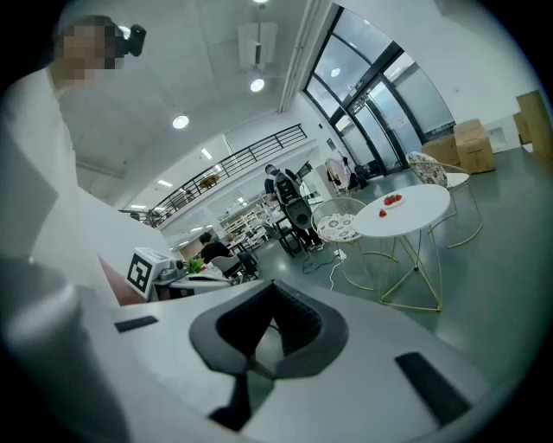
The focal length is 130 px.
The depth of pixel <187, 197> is 4.710 metres.
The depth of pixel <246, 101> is 4.259 metres.
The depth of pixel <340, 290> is 1.061 metres.
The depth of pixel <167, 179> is 4.729 metres.
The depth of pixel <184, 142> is 4.232 metres.
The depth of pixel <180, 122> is 3.112 metres.
